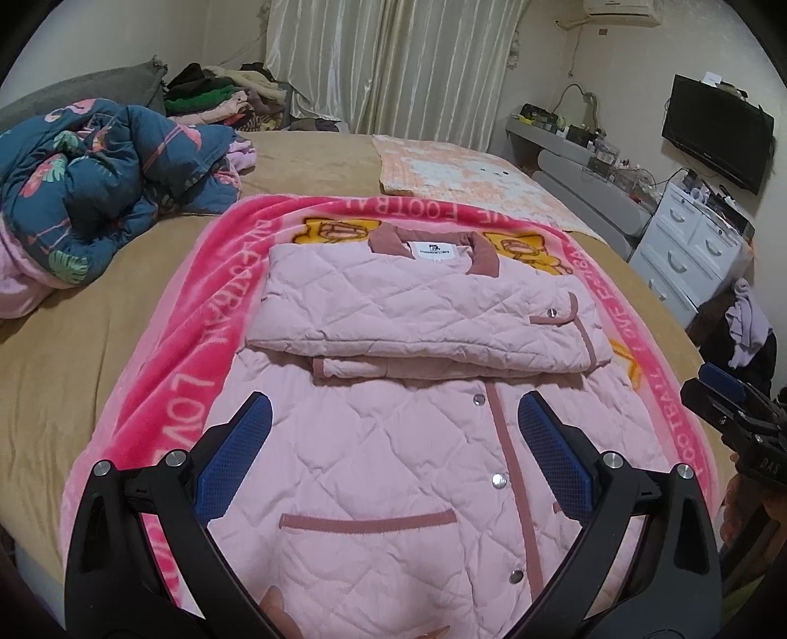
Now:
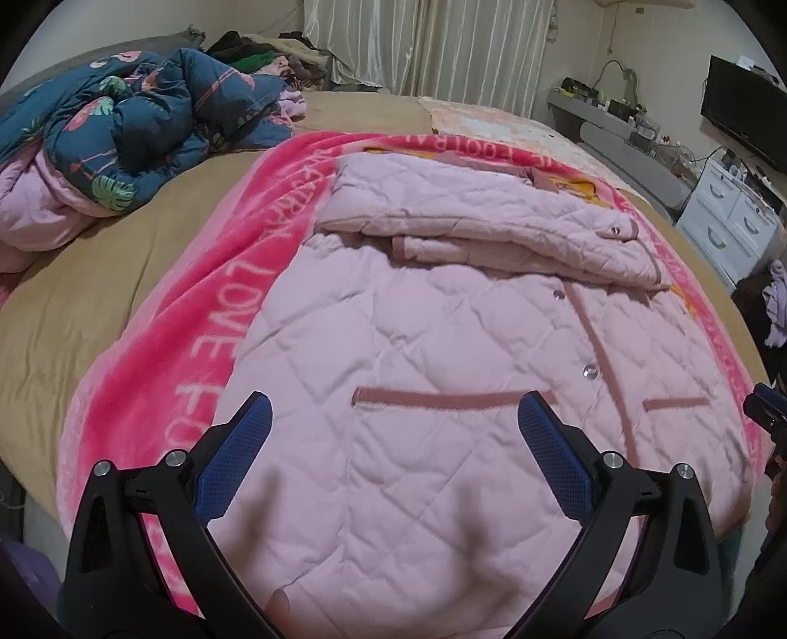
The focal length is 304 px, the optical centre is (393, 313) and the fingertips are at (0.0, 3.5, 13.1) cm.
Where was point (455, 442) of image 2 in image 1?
[357, 560]
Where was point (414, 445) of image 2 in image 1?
[327, 561]
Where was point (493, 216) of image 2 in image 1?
[410, 331]
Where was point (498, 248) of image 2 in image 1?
[416, 362]
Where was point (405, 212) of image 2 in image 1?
[322, 334]
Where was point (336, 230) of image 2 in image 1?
[263, 347]
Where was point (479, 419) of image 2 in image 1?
[379, 541]
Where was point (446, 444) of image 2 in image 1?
[350, 561]
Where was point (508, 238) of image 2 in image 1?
[425, 354]
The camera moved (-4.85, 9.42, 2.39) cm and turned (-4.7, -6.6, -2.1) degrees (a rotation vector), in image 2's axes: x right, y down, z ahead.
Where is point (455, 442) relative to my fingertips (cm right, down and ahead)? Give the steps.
Match in image 1: (357, 560)
Lens distortion: too large to triangulate
Estimated depth: about 16.4 cm
Right of the camera: about 3.6 cm
Down from the camera: about 7.6 cm
Offset = (right, down, depth) - fingertips = (3.6, 7.6, 16.4) - (0.0, 3.5, 13.1) = (3.6, 4.1, 3.3) cm
Would closing now pinch that exact spot? no
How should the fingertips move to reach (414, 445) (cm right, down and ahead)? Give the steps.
Match in image 1: (327, 561)
Lens distortion: too large to triangulate
Estimated depth: about 16.2 cm
Right of the camera: about 1.2 cm
Down from the camera: about 7.5 cm
Offset = (right, down, depth) - fingertips = (1.2, 7.5, 16.2) - (0.0, 3.5, 13.1) = (1.2, 4.0, 3.1) cm
Would closing now pinch that exact spot? no
